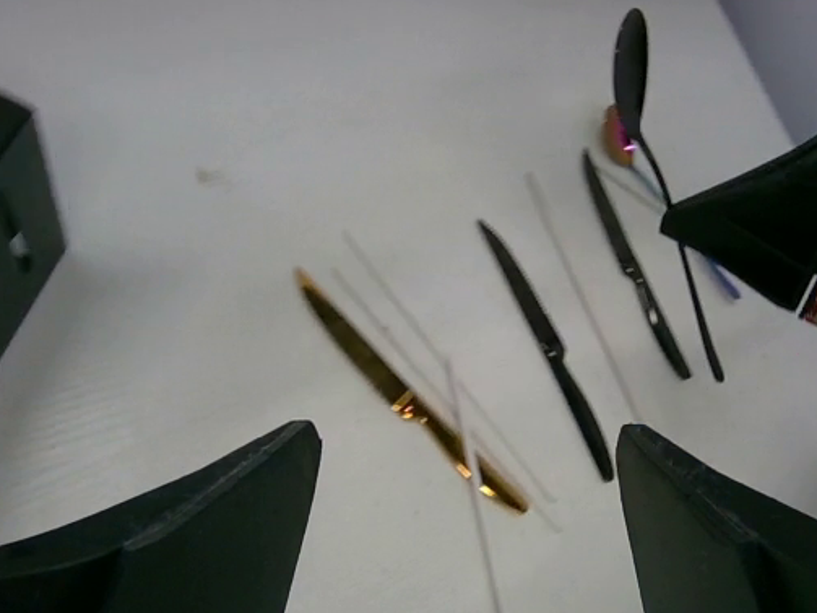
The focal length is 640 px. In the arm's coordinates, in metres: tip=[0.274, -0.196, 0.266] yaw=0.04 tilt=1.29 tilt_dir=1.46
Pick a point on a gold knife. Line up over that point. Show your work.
Gold knife: at (405, 402)
Going straight down, the gripper lands at: (273, 533)
Error right in the image: about 0.071 m
Error up in the image: about 0.086 m
Image right, in the arm's axes = (cos(yaw), sin(yaw)) = (cos(0.04), sin(0.04)) = (0.999, 0.040)
Image up, in the arm's axes = (-sin(yaw), cos(yaw)) = (-0.040, 0.999)
Move = error right * image right + error up * image up = 0.071 * (0.999, 0.040) + 0.086 * (-0.040, 0.999) = (0.067, 0.089) m
Target = tip + move = (0.274, -0.196) + (0.067, 0.089) = (0.341, -0.107) m
Length of the move = sqrt(0.067^2 + 0.089^2) = 0.111 m
Lined up before moving (within 0.02 m)? 0.111 >= 0.02, so no
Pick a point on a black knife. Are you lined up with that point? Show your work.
Black knife: at (549, 340)
Going straight down, the gripper lands at: (273, 533)
Error right in the image: about 0.178 m
Error up in the image: about 0.149 m
Image right, in the arm's axes = (cos(yaw), sin(yaw)) = (cos(0.04), sin(0.04)) = (0.999, 0.040)
Image up, in the arm's axes = (-sin(yaw), cos(yaw)) = (-0.040, 0.999)
Move = error right * image right + error up * image up = 0.178 * (0.999, 0.040) + 0.149 * (-0.040, 0.999) = (0.172, 0.156) m
Target = tip + move = (0.274, -0.196) + (0.172, 0.156) = (0.446, -0.040) m
Length of the move = sqrt(0.172^2 + 0.156^2) = 0.232 m
Lined up (within 0.02 m)? 0.232 >= 0.02, so no
